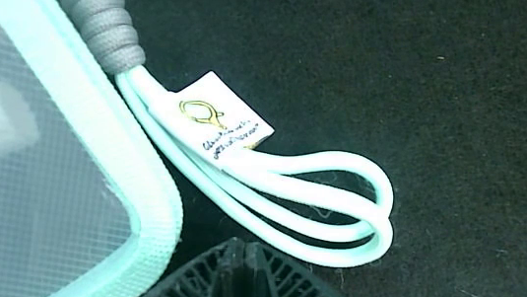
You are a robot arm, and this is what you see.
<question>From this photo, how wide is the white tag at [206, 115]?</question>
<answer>approximately 27 mm</answer>
